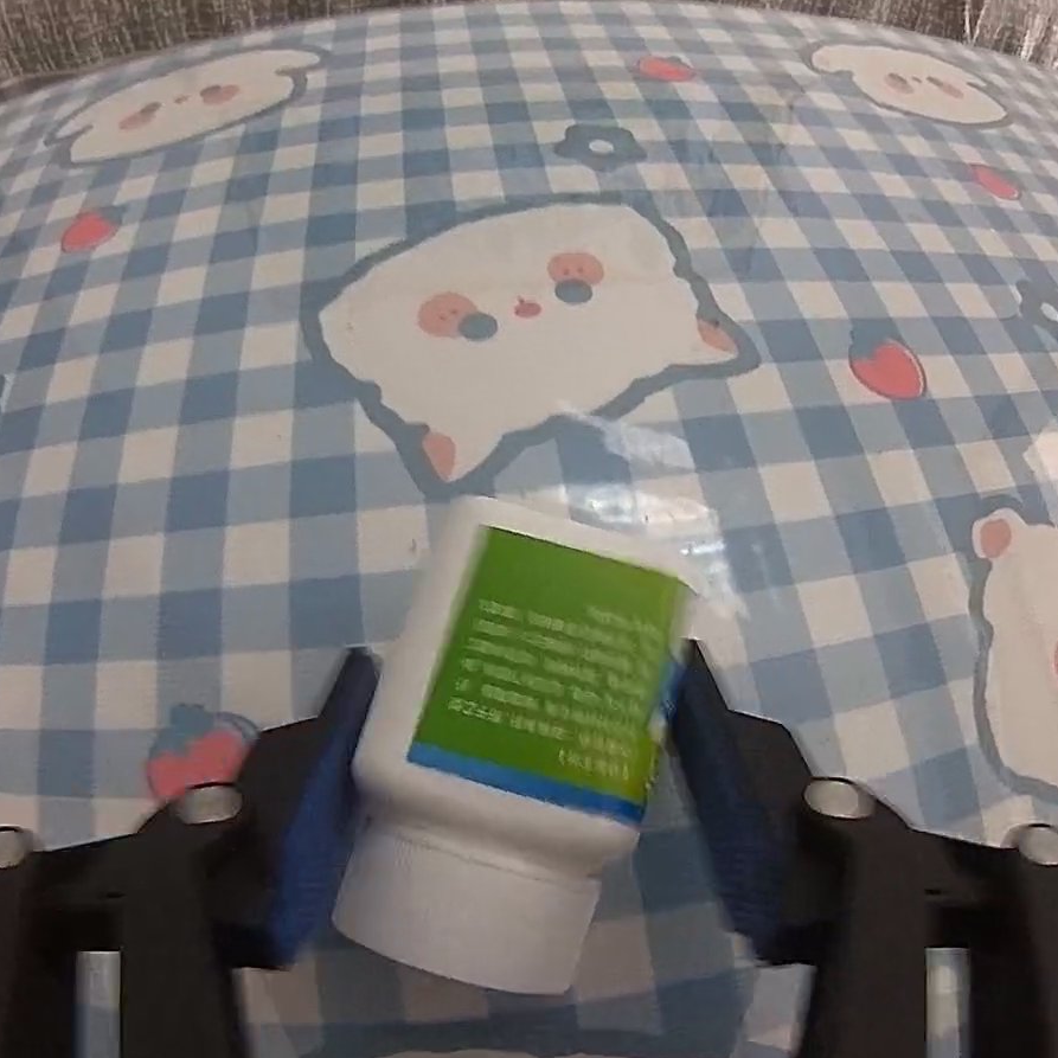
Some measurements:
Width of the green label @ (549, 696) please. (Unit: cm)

~3.0 cm

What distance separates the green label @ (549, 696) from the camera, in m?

~0.092 m

